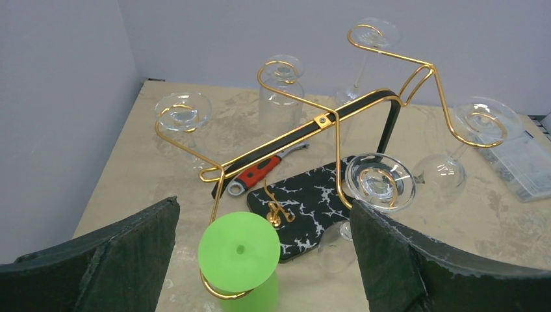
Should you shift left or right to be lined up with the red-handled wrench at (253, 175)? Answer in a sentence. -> Pretty sure it's left.
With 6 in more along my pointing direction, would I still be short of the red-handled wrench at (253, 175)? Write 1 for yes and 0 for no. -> 1
